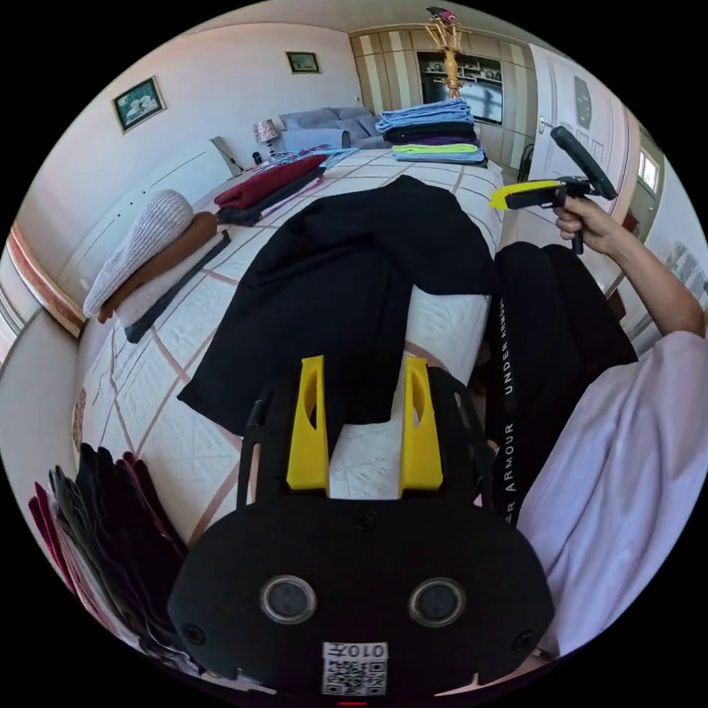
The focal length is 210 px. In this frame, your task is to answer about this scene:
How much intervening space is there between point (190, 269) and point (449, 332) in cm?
66.2

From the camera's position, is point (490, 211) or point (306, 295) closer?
point (306, 295)

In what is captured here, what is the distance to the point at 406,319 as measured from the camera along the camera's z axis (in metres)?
0.274

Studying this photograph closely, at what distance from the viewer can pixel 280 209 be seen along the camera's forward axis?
0.590 m

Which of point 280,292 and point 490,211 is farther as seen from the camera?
point 490,211

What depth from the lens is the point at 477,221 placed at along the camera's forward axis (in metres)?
0.394

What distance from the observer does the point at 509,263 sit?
0.333 meters

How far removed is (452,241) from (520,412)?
1.056 feet

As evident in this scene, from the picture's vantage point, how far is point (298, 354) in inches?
10.28

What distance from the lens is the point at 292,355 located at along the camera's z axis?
10.31 inches

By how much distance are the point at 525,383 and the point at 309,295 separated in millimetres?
358

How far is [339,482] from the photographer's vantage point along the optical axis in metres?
0.200

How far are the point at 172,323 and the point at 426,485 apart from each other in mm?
593

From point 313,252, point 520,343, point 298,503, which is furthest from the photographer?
point 313,252

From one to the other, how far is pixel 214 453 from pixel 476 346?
1.311 feet

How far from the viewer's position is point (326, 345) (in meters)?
0.262

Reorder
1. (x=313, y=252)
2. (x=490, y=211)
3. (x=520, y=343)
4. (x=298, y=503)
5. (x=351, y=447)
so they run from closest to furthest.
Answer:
(x=298, y=503) → (x=351, y=447) → (x=520, y=343) → (x=313, y=252) → (x=490, y=211)

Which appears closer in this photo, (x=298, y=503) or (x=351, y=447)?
(x=298, y=503)

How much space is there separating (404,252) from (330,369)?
0.783ft

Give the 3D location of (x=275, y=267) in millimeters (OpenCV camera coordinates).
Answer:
(-136, -149, 330)

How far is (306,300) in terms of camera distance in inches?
11.71

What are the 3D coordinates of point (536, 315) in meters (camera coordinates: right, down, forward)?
(0.311, -0.069, 0.272)

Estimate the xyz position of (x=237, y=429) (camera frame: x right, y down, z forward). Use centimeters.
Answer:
(-14.4, 9.2, 22.6)
